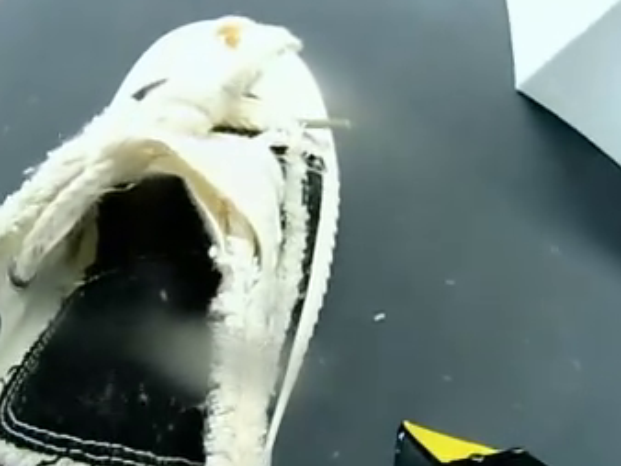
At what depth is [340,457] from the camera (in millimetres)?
151

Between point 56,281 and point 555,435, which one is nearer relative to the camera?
point 56,281

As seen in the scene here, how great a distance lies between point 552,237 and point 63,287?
23.9 centimetres

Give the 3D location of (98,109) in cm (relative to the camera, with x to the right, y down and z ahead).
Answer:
(-10.3, -6.6, 16.7)

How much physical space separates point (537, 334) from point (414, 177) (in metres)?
0.110

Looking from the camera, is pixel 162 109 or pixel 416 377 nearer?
pixel 162 109

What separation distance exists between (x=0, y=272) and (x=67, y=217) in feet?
0.071

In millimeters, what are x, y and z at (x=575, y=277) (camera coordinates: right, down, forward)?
(165, 20, 198)

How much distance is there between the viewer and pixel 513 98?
0.717 ft

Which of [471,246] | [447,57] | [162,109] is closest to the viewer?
[162,109]

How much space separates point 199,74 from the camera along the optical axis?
0.305 ft

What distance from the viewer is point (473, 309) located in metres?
0.179

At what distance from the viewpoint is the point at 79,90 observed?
0.168m

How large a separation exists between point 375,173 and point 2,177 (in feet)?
0.613

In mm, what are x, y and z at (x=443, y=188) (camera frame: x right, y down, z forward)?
(68, -24, 190)

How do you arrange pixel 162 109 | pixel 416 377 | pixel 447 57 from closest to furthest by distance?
1. pixel 162 109
2. pixel 416 377
3. pixel 447 57

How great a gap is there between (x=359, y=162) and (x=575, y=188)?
15.6cm

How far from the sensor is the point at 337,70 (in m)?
0.195

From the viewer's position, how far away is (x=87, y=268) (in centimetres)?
9.7

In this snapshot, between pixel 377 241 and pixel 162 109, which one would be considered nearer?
pixel 162 109

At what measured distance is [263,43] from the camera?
4.09 inches

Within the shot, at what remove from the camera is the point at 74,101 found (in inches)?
6.53

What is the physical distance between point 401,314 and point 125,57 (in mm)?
191
